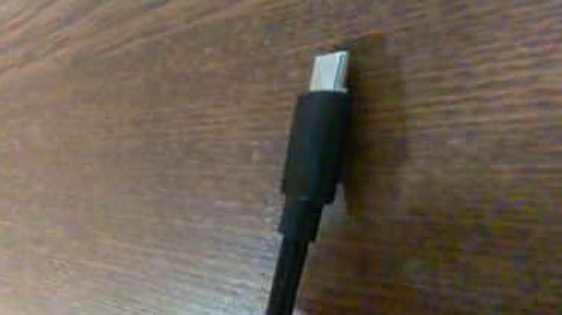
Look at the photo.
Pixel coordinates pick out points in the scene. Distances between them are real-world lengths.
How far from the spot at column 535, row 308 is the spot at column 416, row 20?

about 4.7 centimeters

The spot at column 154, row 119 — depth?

about 12.5 centimeters

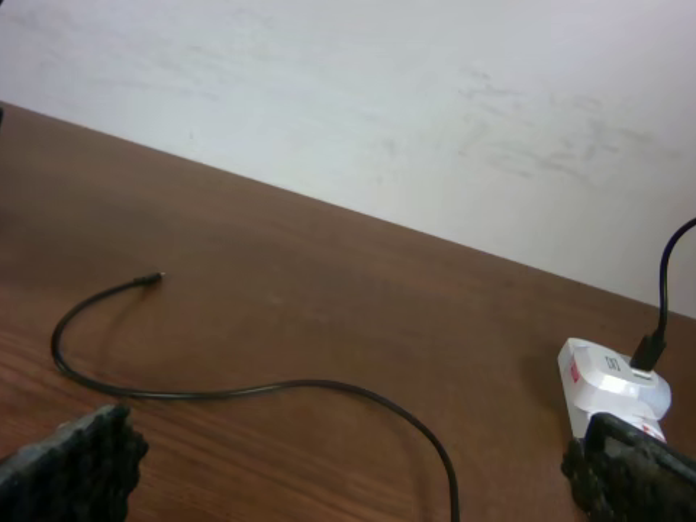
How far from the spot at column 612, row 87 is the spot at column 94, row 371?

about 56.4 centimeters

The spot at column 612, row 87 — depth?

about 50.7 centimeters

